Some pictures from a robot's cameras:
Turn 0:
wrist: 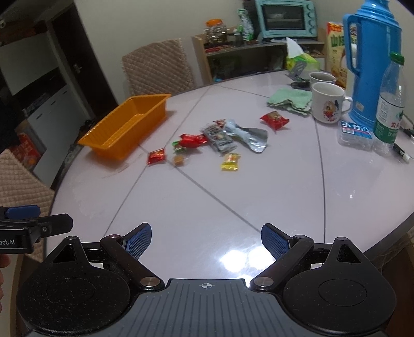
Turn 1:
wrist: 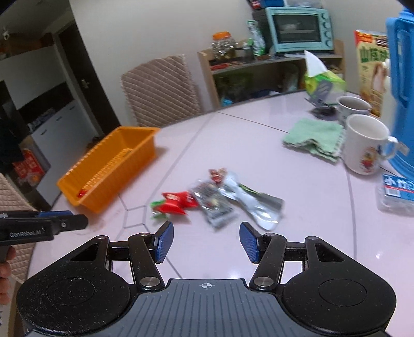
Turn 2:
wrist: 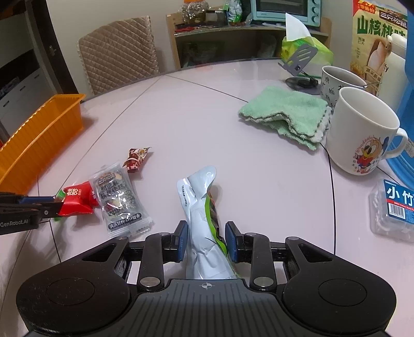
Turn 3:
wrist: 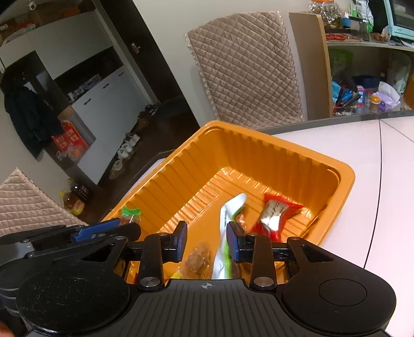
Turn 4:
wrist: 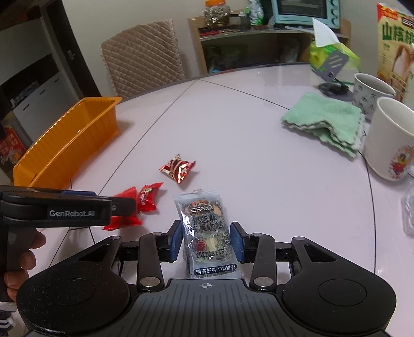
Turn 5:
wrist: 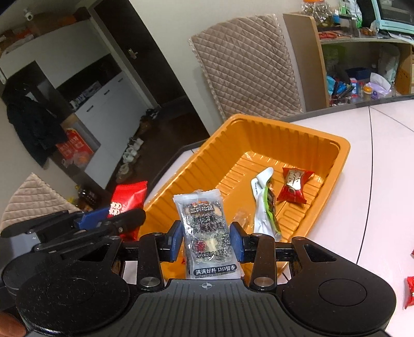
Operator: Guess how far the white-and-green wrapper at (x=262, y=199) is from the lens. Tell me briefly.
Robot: 0.249 meters from the camera.
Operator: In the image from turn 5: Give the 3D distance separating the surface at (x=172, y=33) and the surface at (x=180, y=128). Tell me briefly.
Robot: 1.311 meters or so.
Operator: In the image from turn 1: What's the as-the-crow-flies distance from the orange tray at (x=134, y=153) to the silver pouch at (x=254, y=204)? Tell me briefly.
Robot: approx 0.290 meters
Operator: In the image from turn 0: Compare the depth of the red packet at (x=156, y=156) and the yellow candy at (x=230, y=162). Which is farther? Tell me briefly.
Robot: Probably the red packet.
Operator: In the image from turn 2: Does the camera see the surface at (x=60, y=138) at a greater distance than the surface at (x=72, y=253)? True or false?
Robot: true
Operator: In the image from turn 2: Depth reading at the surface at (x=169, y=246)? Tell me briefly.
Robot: The depth is 0.093 meters.
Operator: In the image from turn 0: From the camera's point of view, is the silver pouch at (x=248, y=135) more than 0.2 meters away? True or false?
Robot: true
